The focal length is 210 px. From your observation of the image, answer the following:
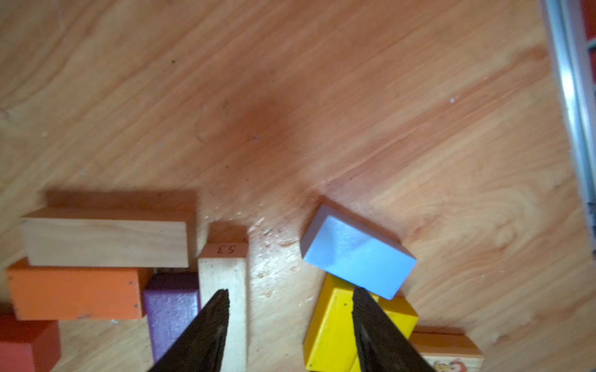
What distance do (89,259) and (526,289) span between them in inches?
10.96

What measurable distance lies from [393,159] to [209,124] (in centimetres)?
10.2

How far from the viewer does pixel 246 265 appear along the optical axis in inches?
4.49

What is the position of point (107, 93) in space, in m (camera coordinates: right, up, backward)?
(-0.089, 0.040, -0.100)

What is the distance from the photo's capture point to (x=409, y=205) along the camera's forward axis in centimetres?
12.7

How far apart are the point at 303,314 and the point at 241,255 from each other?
0.063 m

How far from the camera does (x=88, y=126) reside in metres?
0.103

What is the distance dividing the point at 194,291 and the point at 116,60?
0.373 ft

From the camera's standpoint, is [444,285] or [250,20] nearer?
[250,20]

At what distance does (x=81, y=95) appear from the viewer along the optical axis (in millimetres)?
99

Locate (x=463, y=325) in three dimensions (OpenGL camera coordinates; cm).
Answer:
(12.7, -10.0, -15.4)

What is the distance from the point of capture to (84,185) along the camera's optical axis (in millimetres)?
109

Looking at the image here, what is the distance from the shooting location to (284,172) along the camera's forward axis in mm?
116

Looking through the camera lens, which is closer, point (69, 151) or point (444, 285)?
point (69, 151)

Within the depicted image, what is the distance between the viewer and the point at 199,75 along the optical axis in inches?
4.00

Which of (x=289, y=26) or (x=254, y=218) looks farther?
(x=254, y=218)

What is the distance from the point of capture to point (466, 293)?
14.7 centimetres
